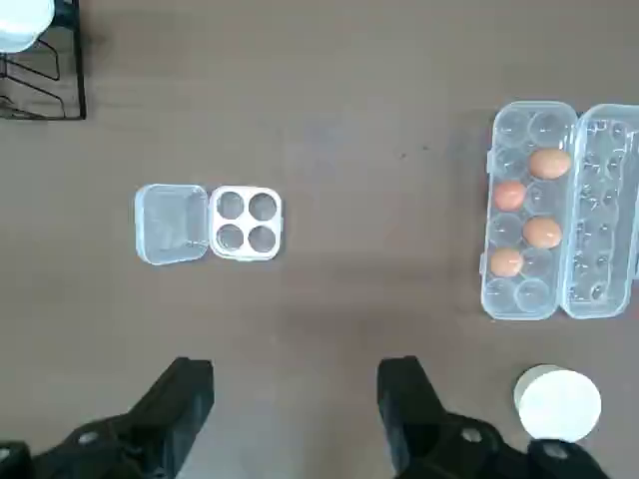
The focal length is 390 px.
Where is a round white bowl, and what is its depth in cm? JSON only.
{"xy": [557, 401], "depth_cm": 57.9}
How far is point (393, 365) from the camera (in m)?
0.128
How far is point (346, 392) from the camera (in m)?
0.619
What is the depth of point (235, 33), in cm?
54.4
